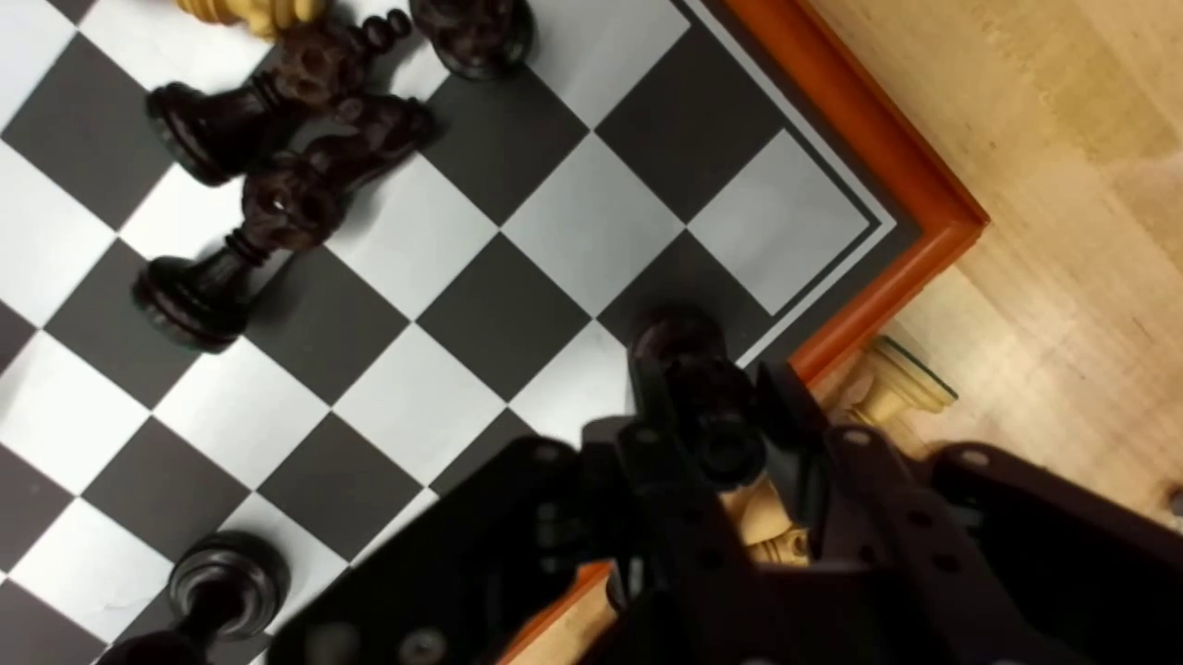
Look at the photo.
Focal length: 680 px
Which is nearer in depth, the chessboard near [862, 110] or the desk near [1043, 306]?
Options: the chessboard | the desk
the chessboard
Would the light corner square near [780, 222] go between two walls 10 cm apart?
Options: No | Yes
Yes
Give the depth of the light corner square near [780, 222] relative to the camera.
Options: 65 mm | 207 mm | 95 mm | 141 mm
207 mm
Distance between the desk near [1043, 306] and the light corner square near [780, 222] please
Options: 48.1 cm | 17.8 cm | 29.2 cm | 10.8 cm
10.8 cm
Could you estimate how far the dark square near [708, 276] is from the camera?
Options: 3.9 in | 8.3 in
8.3 in
